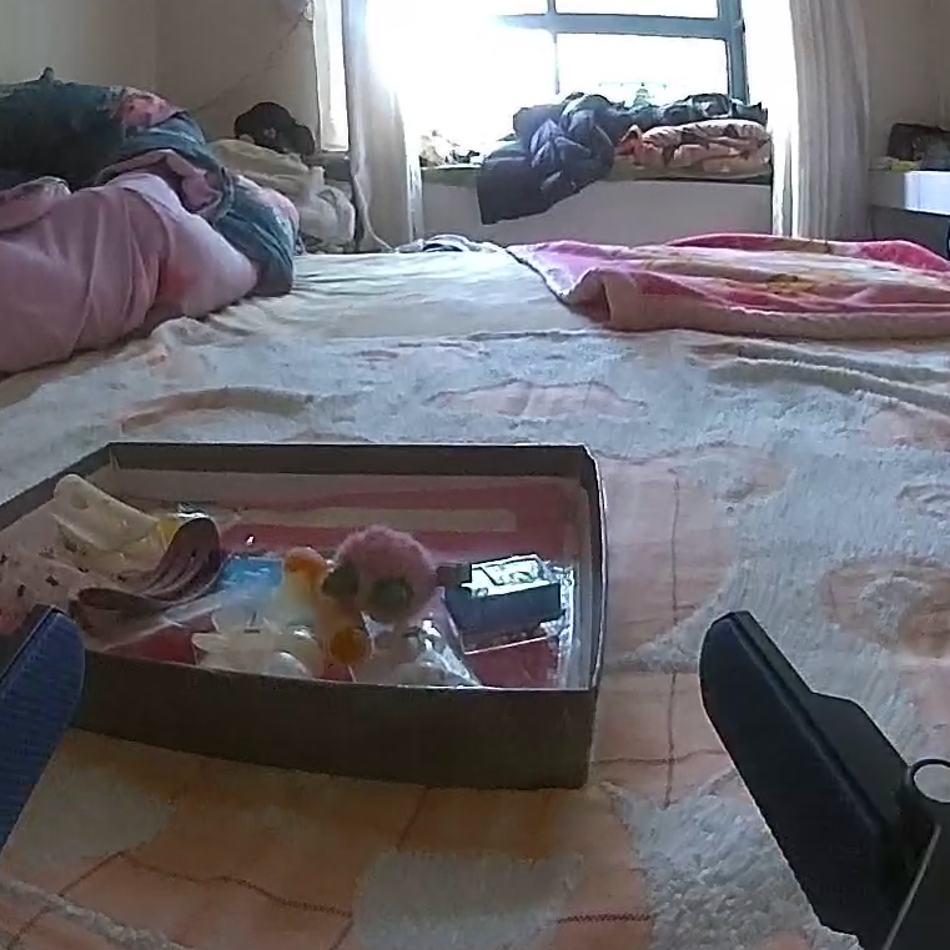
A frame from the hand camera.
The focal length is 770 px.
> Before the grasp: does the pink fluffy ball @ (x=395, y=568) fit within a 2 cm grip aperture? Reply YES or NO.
NO
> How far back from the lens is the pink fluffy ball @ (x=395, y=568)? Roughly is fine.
I'd say 28 cm.
